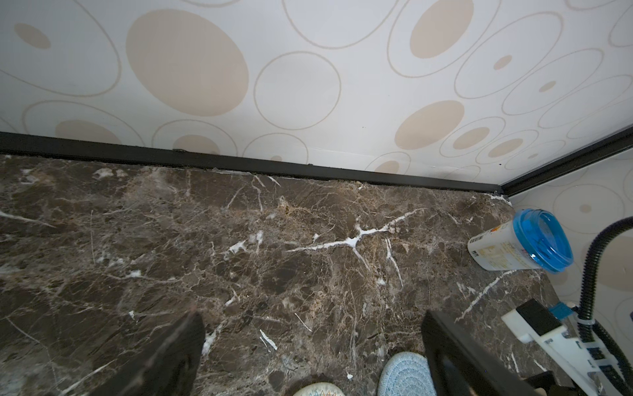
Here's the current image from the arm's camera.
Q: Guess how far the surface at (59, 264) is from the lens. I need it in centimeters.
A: About 19.7cm
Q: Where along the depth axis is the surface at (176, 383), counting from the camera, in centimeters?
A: About 7.9cm
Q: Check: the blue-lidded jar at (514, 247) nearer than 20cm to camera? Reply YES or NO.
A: NO
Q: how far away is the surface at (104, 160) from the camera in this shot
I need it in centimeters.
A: About 24.4cm
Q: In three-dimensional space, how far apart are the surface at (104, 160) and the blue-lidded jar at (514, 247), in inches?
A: About 22.5in
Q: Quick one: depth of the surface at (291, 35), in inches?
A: About 8.1in
